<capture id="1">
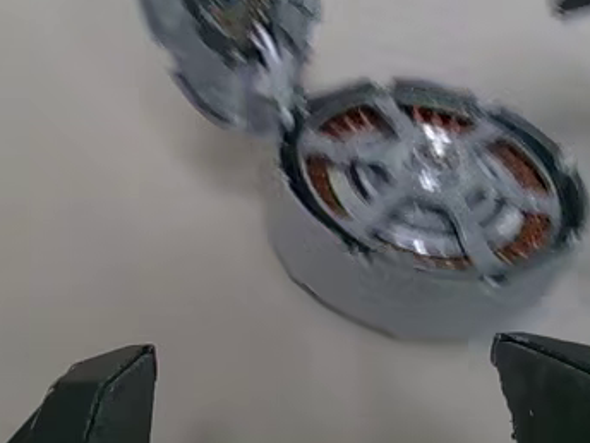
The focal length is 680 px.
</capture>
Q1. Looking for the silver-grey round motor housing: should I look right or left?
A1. right

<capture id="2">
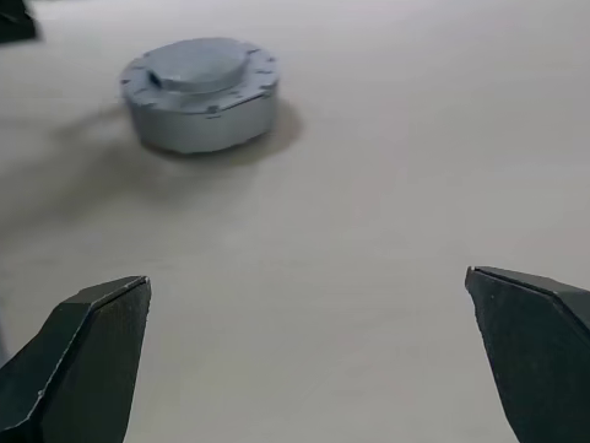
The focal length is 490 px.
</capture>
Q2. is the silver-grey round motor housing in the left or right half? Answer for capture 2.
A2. left

